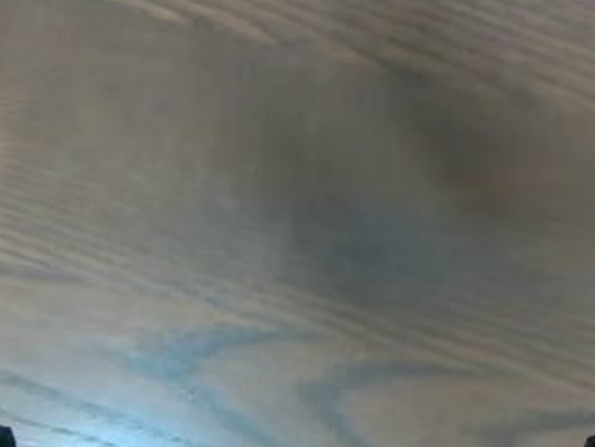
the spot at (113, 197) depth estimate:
37 cm
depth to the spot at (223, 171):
38 cm
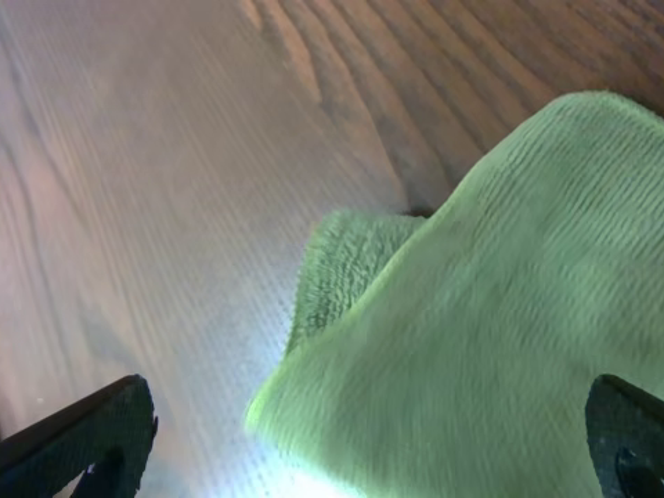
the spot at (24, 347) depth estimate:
36 cm
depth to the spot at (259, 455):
22 cm
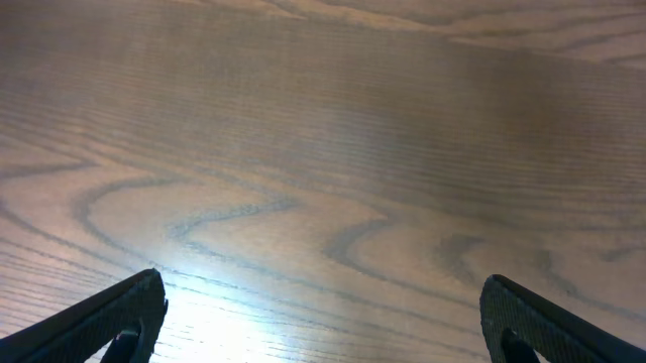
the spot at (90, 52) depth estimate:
33 cm
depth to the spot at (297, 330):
27 cm
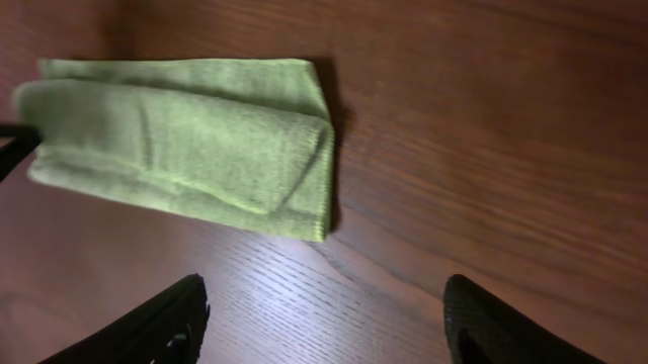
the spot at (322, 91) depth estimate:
23 cm
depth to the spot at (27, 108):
32 cm
